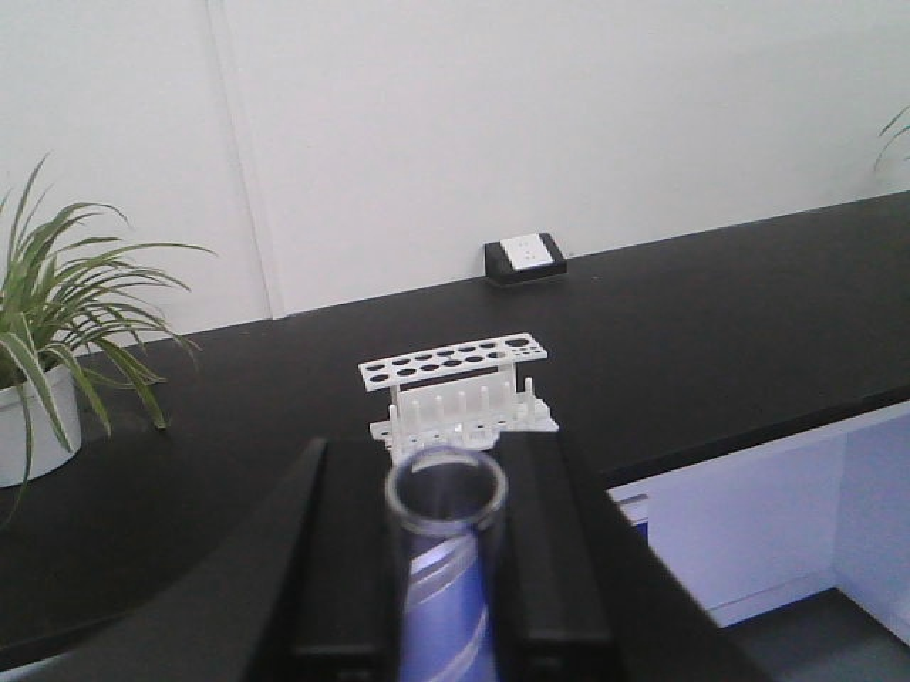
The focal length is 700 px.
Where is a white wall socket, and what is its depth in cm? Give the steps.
Position in the image: (526, 252)
Edges: (507, 256), (545, 247)
Apparent size = √((545 - 507)² + (256 - 247)²) = 39 px
Real size ≈ 8.3 cm
Distance from the camera = focal length · real size / apparent size = 700 · 8.3 / 39 = 149.0 cm
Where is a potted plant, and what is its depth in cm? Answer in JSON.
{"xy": [71, 301], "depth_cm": 89.1}
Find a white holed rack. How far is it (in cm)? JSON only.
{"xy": [465, 412], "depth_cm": 86.0}
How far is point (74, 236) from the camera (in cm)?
117.5
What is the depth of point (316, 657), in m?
0.075
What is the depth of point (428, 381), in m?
0.860
